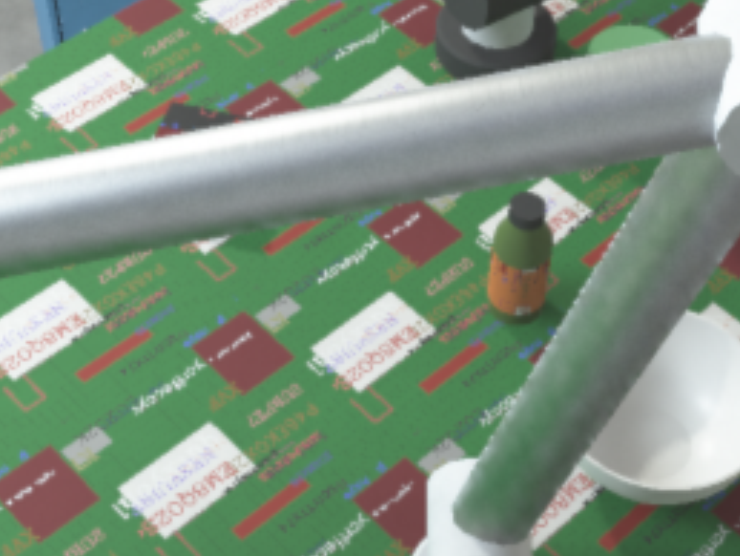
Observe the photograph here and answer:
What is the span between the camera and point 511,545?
108.1 cm

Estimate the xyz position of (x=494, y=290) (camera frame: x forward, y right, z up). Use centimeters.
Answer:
(133.2, 10.3, -1.1)

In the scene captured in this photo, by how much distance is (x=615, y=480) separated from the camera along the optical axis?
46.46 inches

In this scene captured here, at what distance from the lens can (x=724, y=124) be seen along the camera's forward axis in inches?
29.42

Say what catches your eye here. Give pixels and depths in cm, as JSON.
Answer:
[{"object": "bottle", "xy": [520, 262], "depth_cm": 128.6}, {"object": "bowl", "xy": [686, 419], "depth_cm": 128.7}]

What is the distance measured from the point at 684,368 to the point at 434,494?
0.281 m

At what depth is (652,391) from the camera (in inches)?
51.22

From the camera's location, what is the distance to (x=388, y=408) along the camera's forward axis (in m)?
1.298

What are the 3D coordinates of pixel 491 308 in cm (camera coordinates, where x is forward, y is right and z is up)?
(135.2, 10.2, -2.5)

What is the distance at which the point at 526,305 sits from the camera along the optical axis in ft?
4.363

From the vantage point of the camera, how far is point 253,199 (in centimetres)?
78.3

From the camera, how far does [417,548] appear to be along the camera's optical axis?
1.183m
